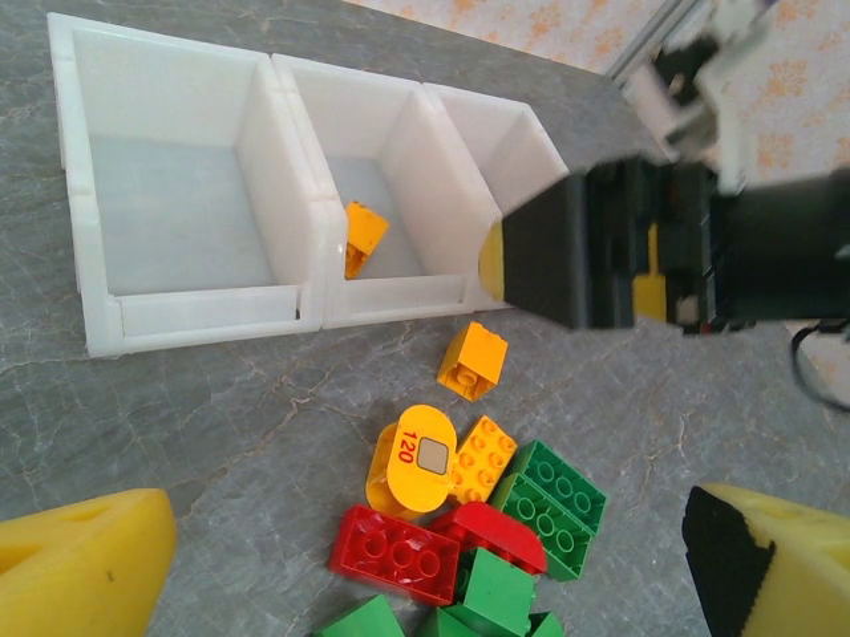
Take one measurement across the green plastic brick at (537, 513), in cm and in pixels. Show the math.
Actual span: about 7.0 cm
Edge pixels: (508, 478), (582, 569)
Span in the image = sqrt((582 - 508)^2 + (569 - 478)^2) = 117 px
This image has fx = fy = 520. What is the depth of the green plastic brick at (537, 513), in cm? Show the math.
Distance from the camera = focal length * actual span / span in the image = 520 * 7.0 / 117 = 31.1 cm
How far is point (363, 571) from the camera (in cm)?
26.2
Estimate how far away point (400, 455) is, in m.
0.289
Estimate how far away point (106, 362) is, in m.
0.274
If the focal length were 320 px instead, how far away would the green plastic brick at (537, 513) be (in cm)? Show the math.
Distance from the camera = focal length * actual span / span in the image = 320 * 7.0 / 117 = 19.1 cm
